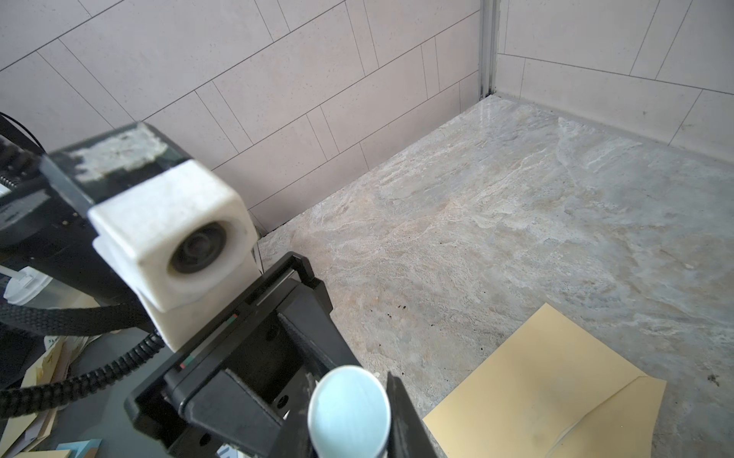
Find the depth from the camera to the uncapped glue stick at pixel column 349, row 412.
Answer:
7.1 cm or so.
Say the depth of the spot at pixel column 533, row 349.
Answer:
Approximately 32.4 cm.
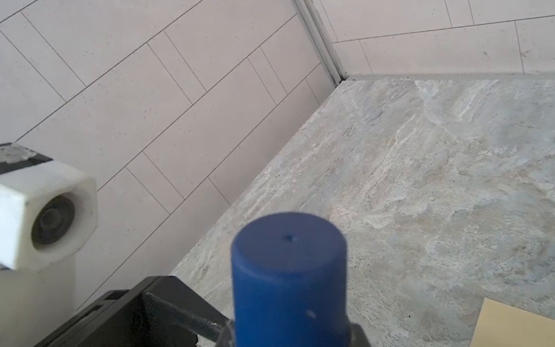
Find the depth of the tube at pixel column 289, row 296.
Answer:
6.3 cm or so.
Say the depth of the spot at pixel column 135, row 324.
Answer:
Approximately 19.1 cm.
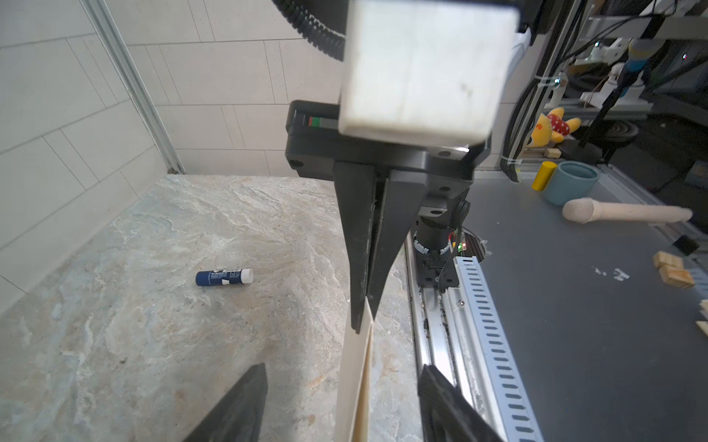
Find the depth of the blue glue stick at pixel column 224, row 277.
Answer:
44.9 cm or so.
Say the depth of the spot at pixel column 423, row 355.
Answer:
Approximately 36.4 cm.
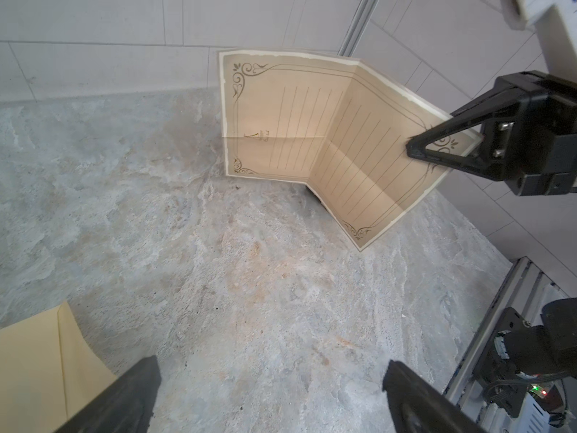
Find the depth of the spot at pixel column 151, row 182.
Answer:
38.2 cm or so.
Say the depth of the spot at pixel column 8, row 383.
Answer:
Approximately 20.3 cm.
